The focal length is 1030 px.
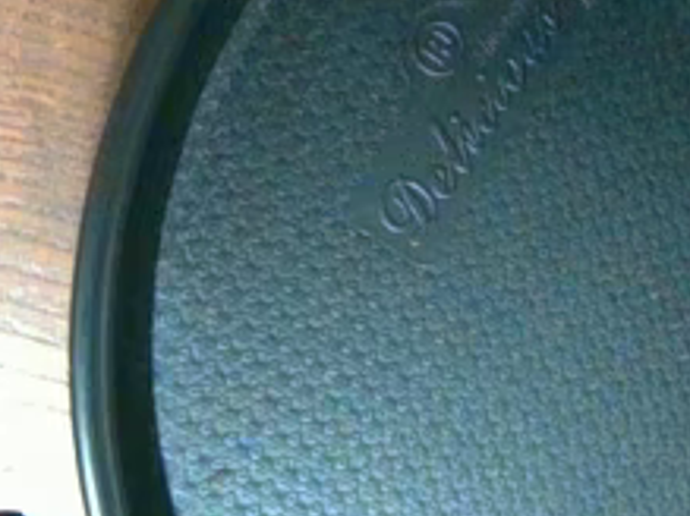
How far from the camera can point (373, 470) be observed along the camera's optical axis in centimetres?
25.9

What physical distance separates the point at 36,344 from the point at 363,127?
0.091 m

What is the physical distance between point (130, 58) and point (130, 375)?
2.94 inches

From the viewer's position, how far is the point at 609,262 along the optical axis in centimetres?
26.8

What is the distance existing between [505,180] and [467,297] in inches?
1.25

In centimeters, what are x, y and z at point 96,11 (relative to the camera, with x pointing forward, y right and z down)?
(25.0, -5.7, -5.8)

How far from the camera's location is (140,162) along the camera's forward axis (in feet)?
0.790

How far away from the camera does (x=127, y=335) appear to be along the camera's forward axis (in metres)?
0.246

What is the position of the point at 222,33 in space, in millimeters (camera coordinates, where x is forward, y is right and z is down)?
(247, -28, -53)

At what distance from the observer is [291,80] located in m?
0.252

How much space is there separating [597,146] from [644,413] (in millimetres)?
74

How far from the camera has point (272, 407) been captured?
0.835 ft

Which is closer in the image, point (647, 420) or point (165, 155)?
point (165, 155)

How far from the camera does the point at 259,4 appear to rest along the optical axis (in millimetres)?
250

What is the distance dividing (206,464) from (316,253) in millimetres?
55

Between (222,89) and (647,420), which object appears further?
(647,420)

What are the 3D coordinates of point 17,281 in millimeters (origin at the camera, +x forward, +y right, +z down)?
(251, -73, 5)

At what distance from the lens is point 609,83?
0.266 metres

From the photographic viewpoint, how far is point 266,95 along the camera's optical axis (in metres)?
0.251

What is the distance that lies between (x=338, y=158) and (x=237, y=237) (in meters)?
0.031
